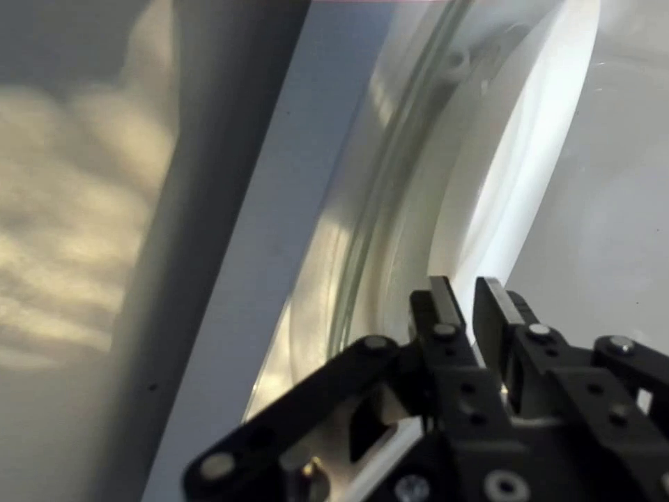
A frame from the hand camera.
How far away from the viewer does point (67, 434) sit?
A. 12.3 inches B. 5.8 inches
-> B
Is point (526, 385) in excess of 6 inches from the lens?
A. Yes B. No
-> B
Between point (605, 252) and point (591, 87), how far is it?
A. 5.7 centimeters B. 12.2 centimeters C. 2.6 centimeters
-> B
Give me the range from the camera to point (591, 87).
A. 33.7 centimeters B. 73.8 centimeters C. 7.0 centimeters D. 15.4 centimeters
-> A
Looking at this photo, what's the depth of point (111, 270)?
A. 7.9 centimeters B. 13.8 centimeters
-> B
